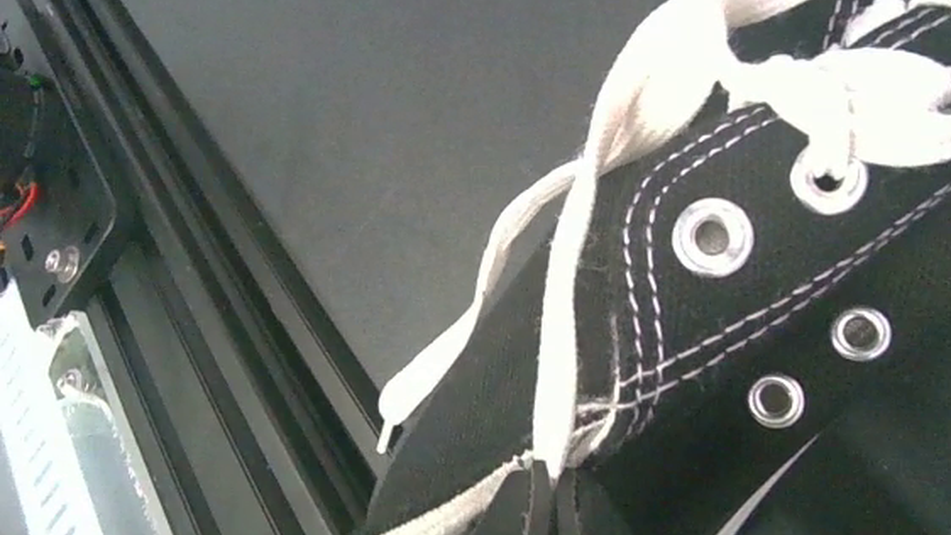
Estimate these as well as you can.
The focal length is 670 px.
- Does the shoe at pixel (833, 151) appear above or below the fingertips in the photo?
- Above.
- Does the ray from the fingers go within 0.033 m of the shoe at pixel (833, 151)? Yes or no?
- No.
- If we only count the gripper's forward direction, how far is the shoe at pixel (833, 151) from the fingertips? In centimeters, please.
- 1.3 cm.
